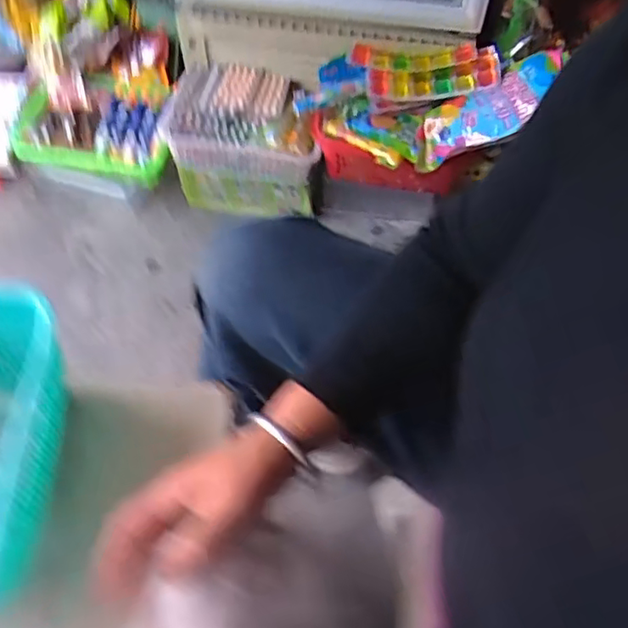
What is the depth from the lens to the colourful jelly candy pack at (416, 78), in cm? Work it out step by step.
Edges: (349, 61), (499, 59)
True span across the line of sight ≈ 24.4 cm
Apparent span = √((499 − 349)² + (61 − 59)²) = 150 px
Focal length ≈ 600 px
Distance from the camera = focal length × true span ÷ apparent span = 600 × 24.4 ÷ 150 = 97.6 cm
